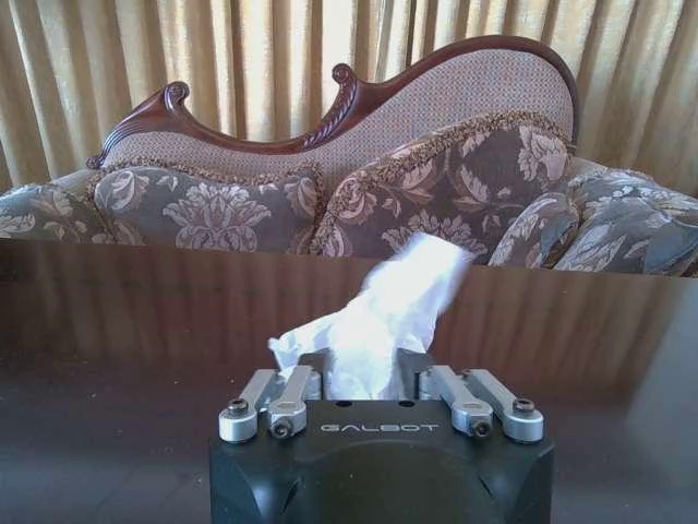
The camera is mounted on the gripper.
Distance of the spot at (32, 324) relative to the spot at (380, 95) in centimeters?
136 centimeters
The spot at (551, 93) — depth in centimeters?
135 centimeters
Need the farther of the spot at (380, 95) and the spot at (95, 60) from the camera.
the spot at (95, 60)
The spot at (20, 225) and the spot at (68, 162): which is further from the camera?
the spot at (68, 162)
What's the as-the-crow-flies distance from the spot at (68, 162) to the spot at (20, 225) in centimeters?
117 centimeters
What's the distance from my viewpoint to the spot at (227, 241) in centimeters?
128 centimeters
Give me the range from the camera to the spot at (32, 324). Report lengths in centimeters.
26 centimeters
